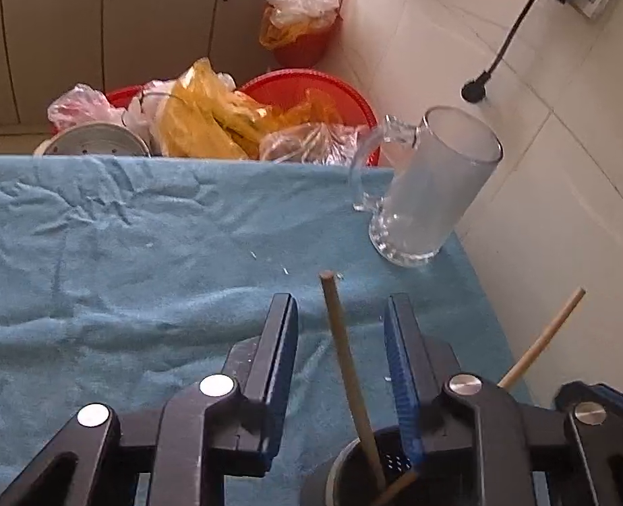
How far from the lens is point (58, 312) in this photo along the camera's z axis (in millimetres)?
298

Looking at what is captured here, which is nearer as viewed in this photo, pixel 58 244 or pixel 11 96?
pixel 58 244

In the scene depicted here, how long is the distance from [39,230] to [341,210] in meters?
0.317

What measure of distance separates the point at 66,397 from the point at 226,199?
0.249 metres

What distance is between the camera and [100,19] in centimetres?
101.7

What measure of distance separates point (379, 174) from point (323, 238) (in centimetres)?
12.9

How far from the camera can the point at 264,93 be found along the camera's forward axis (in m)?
0.809

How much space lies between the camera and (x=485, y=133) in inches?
13.78

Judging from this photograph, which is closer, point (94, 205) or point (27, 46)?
point (94, 205)

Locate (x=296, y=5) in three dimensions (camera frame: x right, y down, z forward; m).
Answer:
(-0.049, -0.639, 0.942)

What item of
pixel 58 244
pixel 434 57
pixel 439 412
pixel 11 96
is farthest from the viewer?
pixel 11 96

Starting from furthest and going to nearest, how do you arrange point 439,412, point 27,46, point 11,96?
point 11,96 > point 27,46 > point 439,412

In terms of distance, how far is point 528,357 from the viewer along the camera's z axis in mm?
188

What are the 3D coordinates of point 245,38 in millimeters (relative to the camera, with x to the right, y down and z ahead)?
(-226, -687, 1202)

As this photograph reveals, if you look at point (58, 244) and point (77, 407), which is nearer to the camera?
point (77, 407)

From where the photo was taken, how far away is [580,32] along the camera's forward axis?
0.364 metres

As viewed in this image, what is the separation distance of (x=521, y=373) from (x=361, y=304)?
0.666 feet

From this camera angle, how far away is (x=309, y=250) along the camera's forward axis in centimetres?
40.8

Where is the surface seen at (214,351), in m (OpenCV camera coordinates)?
(-0.078, 0.080, 0.322)

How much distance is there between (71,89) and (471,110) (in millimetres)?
1293

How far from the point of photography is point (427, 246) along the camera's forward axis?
1.360 ft

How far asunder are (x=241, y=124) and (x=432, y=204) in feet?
1.545

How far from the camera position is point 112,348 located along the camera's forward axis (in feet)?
0.975
